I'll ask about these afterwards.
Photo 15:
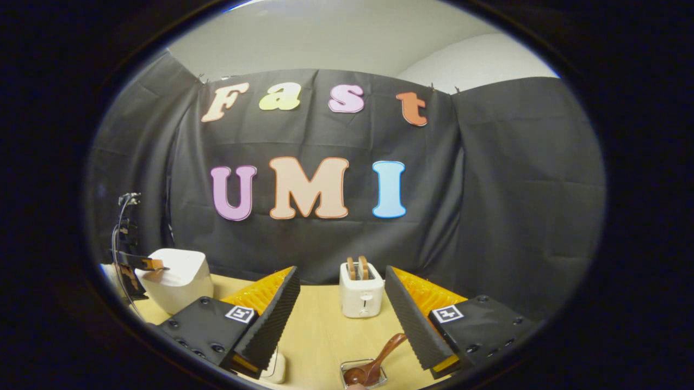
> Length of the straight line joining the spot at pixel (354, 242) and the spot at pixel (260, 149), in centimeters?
Best guess: 69.1cm.
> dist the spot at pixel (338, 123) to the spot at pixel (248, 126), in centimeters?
They're about 47.6cm apart.
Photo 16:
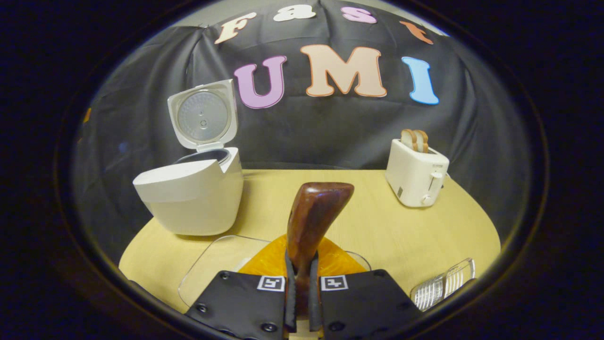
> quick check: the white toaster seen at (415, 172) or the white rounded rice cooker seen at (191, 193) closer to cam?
Pretty sure it's the white rounded rice cooker.
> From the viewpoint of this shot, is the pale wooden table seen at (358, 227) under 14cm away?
no
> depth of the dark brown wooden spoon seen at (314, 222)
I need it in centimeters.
Approximately 7.8cm.
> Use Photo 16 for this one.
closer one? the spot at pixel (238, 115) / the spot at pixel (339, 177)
The spot at pixel (339, 177) is closer.
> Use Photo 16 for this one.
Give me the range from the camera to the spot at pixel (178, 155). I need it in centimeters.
Its depth is about 61.5cm.
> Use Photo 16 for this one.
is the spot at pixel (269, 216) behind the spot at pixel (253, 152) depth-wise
no
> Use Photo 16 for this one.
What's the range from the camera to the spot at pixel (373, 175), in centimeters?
That's 53.6cm.
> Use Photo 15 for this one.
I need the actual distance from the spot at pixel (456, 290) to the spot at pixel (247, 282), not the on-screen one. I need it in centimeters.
It comes to 111.0cm.
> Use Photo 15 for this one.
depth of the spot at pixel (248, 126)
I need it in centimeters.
About 74.8cm from the camera.
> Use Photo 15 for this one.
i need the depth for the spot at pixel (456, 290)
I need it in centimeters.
It's roughly 72.3cm from the lens.
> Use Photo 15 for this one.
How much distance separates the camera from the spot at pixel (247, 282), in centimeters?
59.4cm or so.
